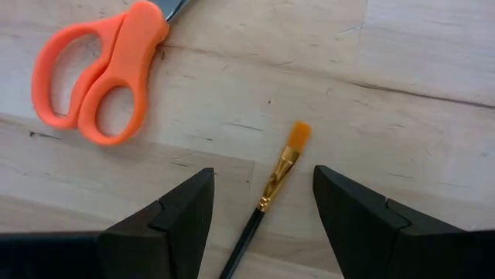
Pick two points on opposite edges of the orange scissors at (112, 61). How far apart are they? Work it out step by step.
Physical size ≈ 4.9 cm
Edges: (50, 38), (147, 74)
Apparent size = √((147 − 50)² + (74 − 38)²) = 103 px
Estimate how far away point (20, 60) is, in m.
0.125
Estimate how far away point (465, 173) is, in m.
0.106
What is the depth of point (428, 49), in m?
0.101
